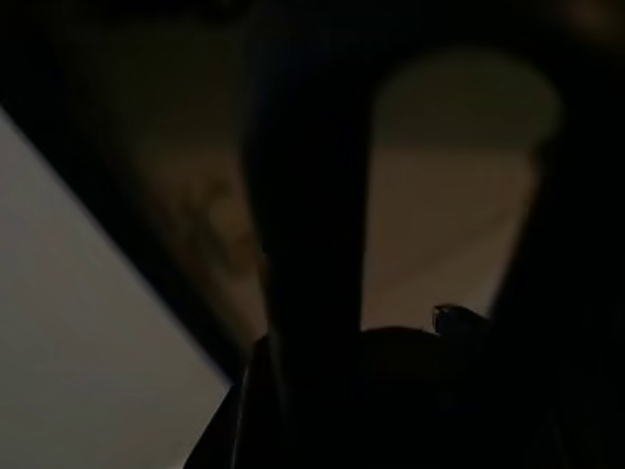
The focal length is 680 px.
the point at (615, 9) range from camera: 1.4 in
viewer distance to the point at (25, 218): 19.4 in
lens-to-point at (196, 295) distance: 24.5 in
the point at (333, 42) range from camera: 1.5 in
distance from camera to the point at (7, 117): 17.6 in
nearest to cam (the point at (276, 338)|the point at (57, 213)): the point at (276, 338)
